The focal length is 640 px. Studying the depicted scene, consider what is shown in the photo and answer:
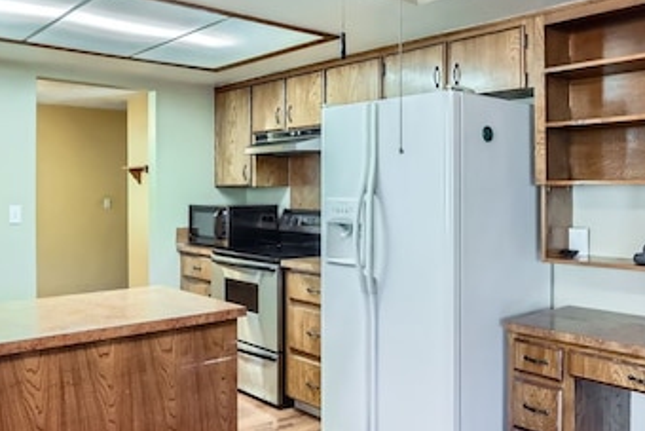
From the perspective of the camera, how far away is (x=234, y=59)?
4.02 metres

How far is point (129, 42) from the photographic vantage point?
350 cm

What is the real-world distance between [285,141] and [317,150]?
0.82 feet

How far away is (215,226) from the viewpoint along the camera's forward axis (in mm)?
4505

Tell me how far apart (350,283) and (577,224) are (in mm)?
1146

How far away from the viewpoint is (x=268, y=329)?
383cm

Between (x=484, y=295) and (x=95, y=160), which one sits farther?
(x=95, y=160)

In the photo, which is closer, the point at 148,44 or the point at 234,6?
the point at 234,6

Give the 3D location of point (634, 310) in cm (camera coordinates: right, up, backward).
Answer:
(142, -43, -285)

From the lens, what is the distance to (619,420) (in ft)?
9.22

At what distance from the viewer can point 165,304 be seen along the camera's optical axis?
88.2 inches

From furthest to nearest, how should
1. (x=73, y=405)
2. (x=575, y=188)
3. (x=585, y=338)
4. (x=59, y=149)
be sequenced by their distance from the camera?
(x=59, y=149), (x=575, y=188), (x=585, y=338), (x=73, y=405)

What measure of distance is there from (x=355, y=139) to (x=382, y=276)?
660 mm

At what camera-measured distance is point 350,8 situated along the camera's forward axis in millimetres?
2889

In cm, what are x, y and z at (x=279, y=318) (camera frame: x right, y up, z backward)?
(-25, -60, -376)

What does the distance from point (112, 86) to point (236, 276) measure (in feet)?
5.23

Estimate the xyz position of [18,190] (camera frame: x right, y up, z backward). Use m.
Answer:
(-1.88, 0.15, -4.00)

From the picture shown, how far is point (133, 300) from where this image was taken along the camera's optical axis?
2.30 m

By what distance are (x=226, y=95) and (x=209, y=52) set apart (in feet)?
3.59

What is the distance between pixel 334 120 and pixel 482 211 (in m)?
0.88

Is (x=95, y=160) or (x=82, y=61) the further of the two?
(x=95, y=160)

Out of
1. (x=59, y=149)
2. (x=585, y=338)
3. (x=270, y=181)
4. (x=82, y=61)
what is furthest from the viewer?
(x=59, y=149)

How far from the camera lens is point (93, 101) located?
6.13m
